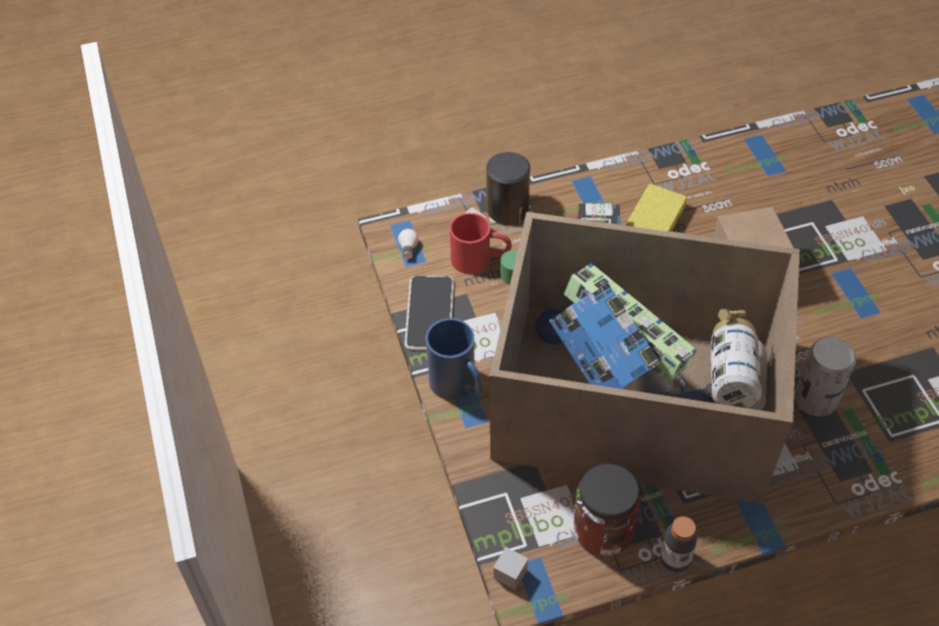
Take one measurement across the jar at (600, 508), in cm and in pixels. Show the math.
True span ≈ 8.4 cm
Edges: (575, 504), (637, 514)
Apparent span = √((637 - 575)² + (514 - 504)²) = 63 px
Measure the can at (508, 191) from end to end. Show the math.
True span ≈ 12.4 cm
Edges: (508, 152), (508, 224)
Apparent span = 224 - 152 = 72 px
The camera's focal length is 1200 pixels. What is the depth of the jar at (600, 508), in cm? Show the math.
Depth = focal length · true span / apparent span = 1200 · 8.4 / 63 = 160.0 cm
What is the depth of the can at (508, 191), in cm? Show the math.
Depth = focal length · true span / apparent span = 1200 · 12.4 / 72 = 206.7 cm
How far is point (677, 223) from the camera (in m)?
2.058
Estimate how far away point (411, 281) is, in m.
1.978
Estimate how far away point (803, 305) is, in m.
1.945
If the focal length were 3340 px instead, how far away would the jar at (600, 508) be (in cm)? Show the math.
Depth = focal length · true span / apparent span = 3340 · 8.4 / 63 = 445.3 cm
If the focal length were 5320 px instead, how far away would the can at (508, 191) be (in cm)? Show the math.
Depth = focal length · true span / apparent span = 5320 · 12.4 / 72 = 916.2 cm
